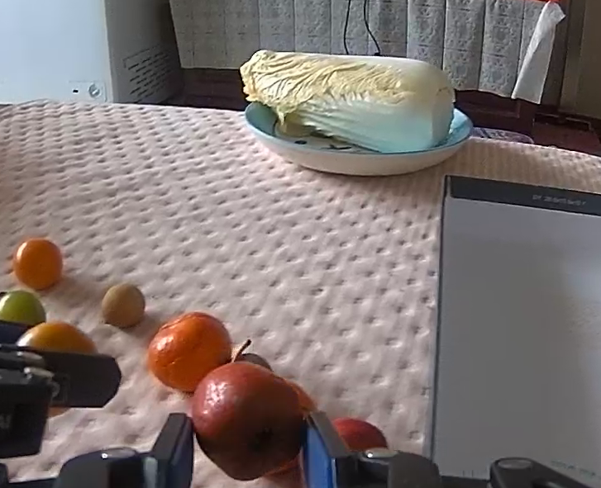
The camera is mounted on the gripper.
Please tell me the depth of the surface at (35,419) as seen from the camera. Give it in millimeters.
Around 134mm.
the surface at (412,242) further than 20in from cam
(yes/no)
No.
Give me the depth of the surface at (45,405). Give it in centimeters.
Around 13.6cm.
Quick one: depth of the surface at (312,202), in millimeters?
Around 455mm.
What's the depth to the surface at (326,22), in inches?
Around 69.8in.
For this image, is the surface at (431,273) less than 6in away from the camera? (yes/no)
No.
